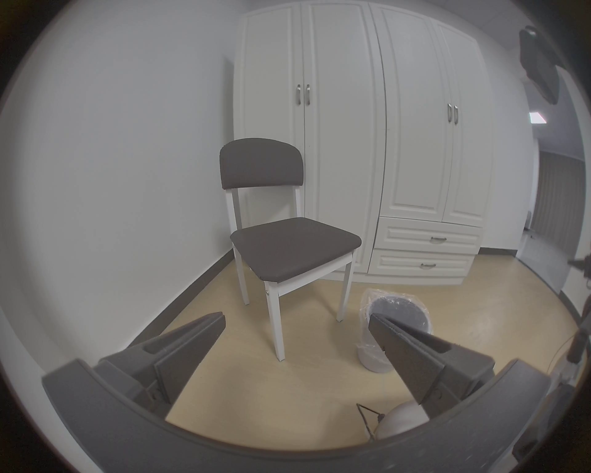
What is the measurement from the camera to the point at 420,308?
445 millimetres

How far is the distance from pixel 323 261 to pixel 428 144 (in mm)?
807

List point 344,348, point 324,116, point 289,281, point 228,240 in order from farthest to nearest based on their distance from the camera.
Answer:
point 228,240, point 324,116, point 344,348, point 289,281

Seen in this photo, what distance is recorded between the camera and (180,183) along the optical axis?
70.3 cm

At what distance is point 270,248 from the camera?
0.473 m

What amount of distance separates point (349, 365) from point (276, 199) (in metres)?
0.850

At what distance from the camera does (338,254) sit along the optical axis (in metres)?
0.466

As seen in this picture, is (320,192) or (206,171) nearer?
(320,192)

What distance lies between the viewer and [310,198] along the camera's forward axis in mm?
825

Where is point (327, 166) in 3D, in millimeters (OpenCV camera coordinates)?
(163, -350, 745)

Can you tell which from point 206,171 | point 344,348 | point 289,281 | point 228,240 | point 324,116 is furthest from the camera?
point 228,240

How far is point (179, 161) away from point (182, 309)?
80.2cm

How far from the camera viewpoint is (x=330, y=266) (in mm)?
494

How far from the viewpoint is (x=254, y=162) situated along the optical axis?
59.8 cm

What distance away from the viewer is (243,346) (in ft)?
1.892

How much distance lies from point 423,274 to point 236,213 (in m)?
1.295

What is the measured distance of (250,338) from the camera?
617 millimetres

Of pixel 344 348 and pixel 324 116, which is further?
pixel 324 116

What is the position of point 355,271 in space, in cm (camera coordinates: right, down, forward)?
(37.7, 21.5, 94.0)

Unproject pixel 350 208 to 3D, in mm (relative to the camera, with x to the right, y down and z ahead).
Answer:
(291, -148, 802)

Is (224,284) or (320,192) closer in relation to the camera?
(320,192)

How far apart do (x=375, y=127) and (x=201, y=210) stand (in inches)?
41.74

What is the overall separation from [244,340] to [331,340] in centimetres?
37.7
